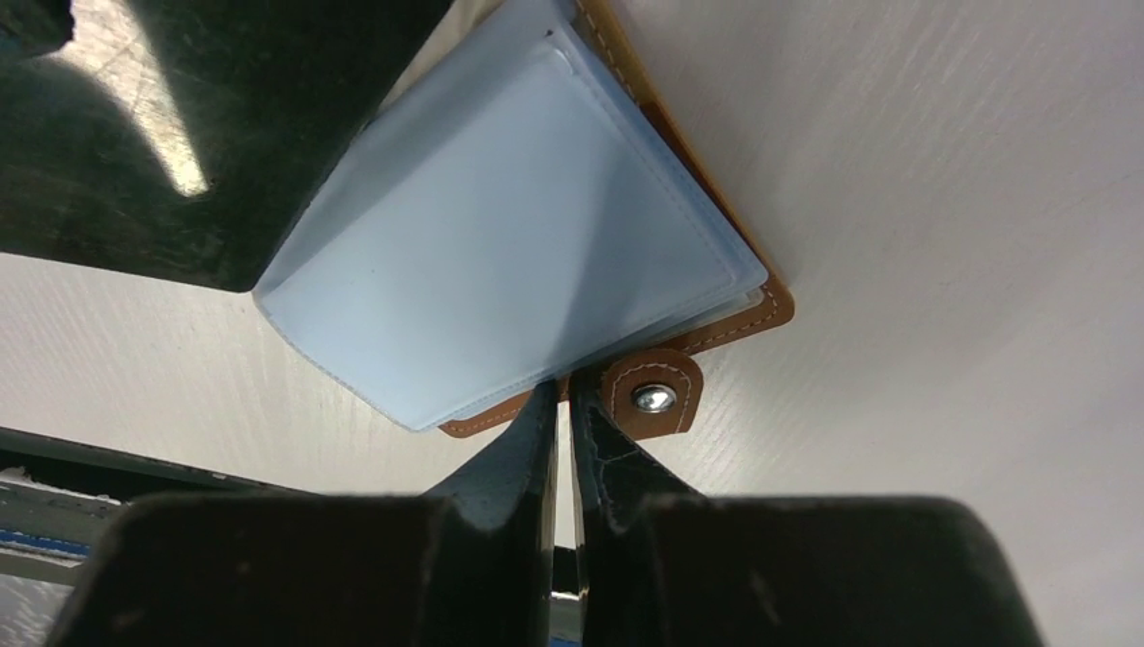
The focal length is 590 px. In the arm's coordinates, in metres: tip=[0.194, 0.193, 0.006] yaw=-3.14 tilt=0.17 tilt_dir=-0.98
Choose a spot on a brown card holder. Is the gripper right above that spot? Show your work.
Brown card holder: at (665, 363)
Where the gripper would land: (564, 380)
Offset right in the image ≈ 0.022 m
Offset up in the image ≈ 0.026 m
Image right, in the arm's axes = (cos(yaw), sin(yaw)) = (cos(-3.14), sin(-3.14)) = (-1.000, -0.002)
Image up, in the arm's axes = (-sin(yaw), cos(yaw)) = (0.002, -1.000)
Move = offset right * image right + offset up * image up = 0.022 * (-1.000, -0.002) + 0.026 * (0.002, -1.000) = (-0.022, -0.026) m
Target = tip + move = (0.194, 0.193) + (-0.022, -0.026) = (0.172, 0.167) m
Length of the move = sqrt((-0.022)^2 + (-0.026)^2) = 0.034 m
Lined up (within 0.02 m)? 0.034 >= 0.02, so no
